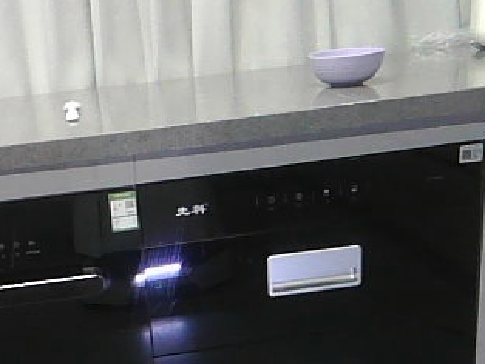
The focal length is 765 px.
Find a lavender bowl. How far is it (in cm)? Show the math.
Pixel: (345, 65)
Endpoints: (313, 70), (381, 65)
Size in the image = sqrt((381 - 313)^2 + (70 - 65)^2) = 68 px
Actual size: about 11.5 cm
Depth = focal length * actual size / size in the image = 765 * 11.5 / 68 = 129.4 cm
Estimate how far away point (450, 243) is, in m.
1.330
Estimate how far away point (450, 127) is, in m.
1.257
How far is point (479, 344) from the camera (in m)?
1.406
